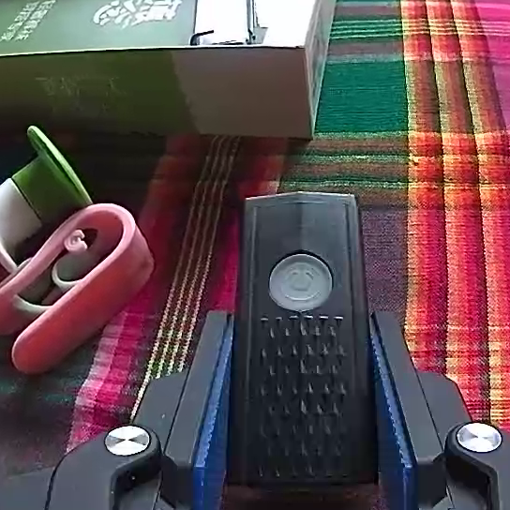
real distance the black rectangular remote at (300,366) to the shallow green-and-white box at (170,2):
181 mm
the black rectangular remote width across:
26 mm
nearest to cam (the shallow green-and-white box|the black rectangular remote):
The black rectangular remote
